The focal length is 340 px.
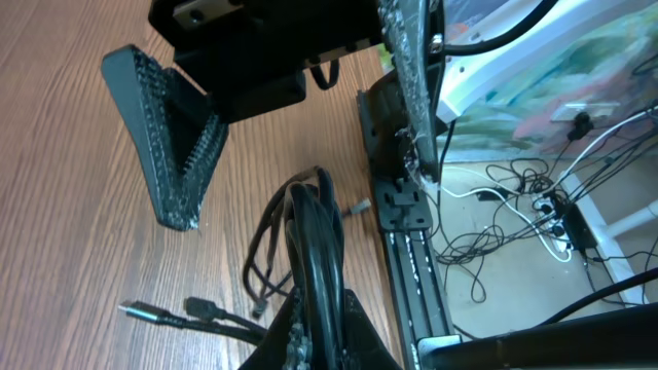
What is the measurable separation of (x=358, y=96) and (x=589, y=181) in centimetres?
144.5

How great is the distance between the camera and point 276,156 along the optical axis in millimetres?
494

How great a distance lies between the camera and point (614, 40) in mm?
1042

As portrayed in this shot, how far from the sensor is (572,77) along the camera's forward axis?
116.6 centimetres

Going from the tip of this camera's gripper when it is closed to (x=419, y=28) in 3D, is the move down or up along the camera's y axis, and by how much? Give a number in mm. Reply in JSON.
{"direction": "up", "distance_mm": 82}

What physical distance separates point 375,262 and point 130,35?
585 mm

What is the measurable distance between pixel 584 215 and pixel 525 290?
47.6 cm

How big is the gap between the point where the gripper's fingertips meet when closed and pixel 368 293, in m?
0.332

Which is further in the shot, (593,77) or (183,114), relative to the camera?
(593,77)

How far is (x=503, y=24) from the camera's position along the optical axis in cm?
29.1

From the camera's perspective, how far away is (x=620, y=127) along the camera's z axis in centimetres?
132.9

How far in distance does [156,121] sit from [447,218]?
54.04 inches

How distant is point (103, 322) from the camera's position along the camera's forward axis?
36.7 centimetres

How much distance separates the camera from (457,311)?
1194 millimetres

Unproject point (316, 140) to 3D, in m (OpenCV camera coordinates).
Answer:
(-0.021, -0.069, 0.516)

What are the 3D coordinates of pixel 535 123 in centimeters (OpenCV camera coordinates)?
(84.4, -25.4, 136.6)

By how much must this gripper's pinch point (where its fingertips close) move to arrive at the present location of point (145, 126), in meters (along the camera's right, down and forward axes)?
(-0.073, -0.057, 0.038)

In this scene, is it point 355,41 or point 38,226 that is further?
point 38,226

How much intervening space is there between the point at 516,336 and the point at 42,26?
83.0 cm

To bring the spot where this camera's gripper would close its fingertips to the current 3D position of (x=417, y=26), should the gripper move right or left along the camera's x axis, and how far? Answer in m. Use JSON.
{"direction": "right", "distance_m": 0.028}

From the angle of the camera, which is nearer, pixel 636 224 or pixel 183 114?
pixel 183 114

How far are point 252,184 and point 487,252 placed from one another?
1.155 m

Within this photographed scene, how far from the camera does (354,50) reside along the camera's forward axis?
163mm

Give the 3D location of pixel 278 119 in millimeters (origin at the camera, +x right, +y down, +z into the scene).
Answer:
(-82, -104, 529)

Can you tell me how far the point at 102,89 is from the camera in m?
0.530

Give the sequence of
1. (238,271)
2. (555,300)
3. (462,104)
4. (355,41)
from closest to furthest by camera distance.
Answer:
(355,41), (462,104), (238,271), (555,300)

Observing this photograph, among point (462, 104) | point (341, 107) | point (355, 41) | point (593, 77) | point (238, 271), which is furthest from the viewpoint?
point (593, 77)
